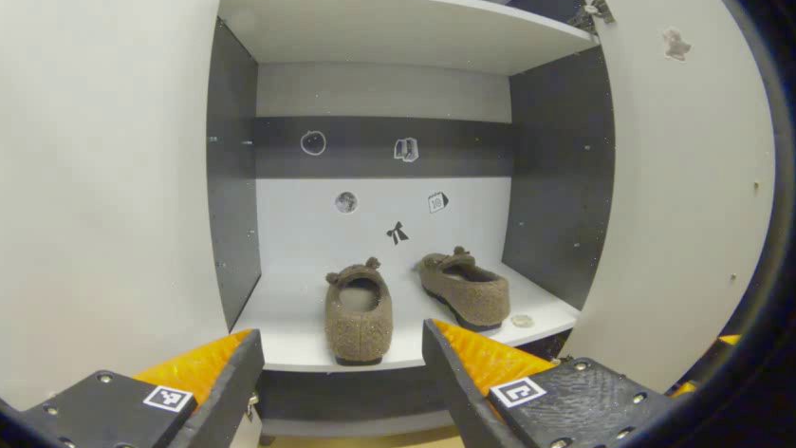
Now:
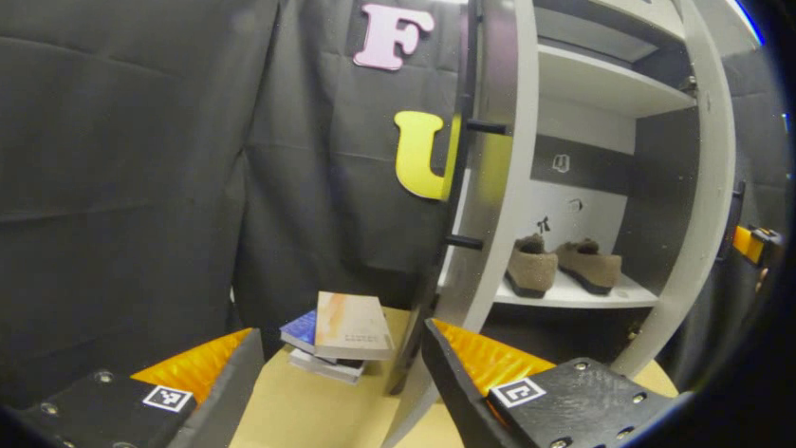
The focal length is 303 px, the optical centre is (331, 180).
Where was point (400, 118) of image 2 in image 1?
hidden
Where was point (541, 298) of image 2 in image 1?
[377, 363]
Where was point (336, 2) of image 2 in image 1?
hidden
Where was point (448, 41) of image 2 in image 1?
hidden
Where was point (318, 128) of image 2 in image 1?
hidden
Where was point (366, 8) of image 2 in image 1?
hidden
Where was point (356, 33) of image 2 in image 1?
hidden
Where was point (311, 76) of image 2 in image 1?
hidden
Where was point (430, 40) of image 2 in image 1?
hidden
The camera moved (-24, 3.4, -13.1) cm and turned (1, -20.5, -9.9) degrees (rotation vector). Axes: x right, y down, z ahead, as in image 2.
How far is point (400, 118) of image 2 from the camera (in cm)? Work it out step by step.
Same point in image 1: hidden, so can't triangulate
Depth ~ 100.5 cm
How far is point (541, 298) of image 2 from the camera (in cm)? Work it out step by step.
Same point in image 1: (377, 363)
Lens distortion: too large to triangulate
Depth ~ 37.2 cm
